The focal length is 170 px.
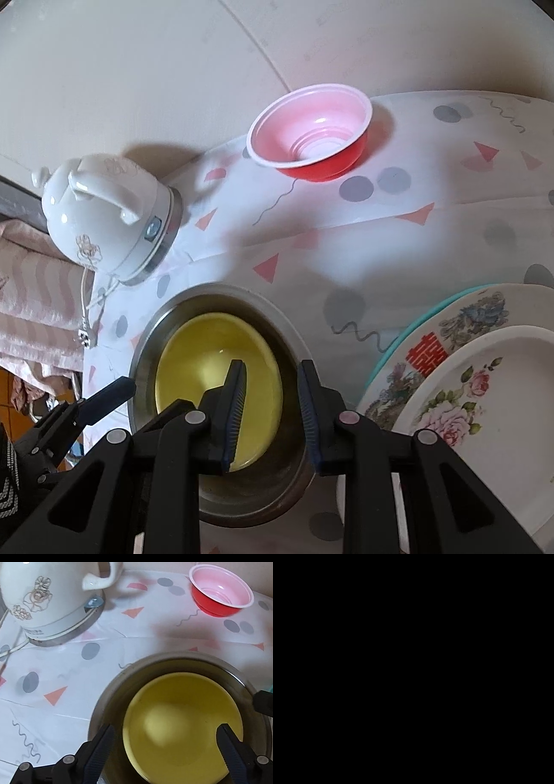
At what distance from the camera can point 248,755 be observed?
0.207ft

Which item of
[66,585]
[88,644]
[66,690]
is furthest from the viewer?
[88,644]

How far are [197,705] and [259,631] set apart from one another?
19.0cm

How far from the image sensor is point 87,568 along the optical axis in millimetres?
163

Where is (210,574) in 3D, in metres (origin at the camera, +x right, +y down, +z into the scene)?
(0.117, -0.169, 0.229)

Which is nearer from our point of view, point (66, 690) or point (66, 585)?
point (66, 585)

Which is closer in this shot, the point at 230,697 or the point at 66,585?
the point at 230,697

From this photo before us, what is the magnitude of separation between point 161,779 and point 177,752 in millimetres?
37

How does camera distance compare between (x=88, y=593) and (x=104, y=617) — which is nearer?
(x=88, y=593)

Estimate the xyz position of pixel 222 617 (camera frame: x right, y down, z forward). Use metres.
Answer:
(0.133, -0.091, 0.231)

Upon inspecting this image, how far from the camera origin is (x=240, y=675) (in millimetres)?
139

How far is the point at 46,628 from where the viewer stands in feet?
0.62

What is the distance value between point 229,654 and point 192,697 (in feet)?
0.32

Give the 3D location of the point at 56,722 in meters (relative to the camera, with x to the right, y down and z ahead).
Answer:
(-0.093, 0.055, 0.171)

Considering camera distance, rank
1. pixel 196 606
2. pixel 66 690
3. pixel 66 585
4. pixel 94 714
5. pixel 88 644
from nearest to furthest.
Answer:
pixel 94 714 < pixel 66 585 < pixel 66 690 < pixel 88 644 < pixel 196 606

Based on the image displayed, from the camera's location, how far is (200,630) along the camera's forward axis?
0.714 ft

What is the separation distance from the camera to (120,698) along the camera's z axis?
14.1 cm

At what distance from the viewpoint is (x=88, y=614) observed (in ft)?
0.70

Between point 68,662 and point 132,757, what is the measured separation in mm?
141

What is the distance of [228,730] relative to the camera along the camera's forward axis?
0.09 m

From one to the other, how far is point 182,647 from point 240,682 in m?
0.09

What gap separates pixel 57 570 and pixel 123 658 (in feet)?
0.42

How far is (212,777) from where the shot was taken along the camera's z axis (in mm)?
114
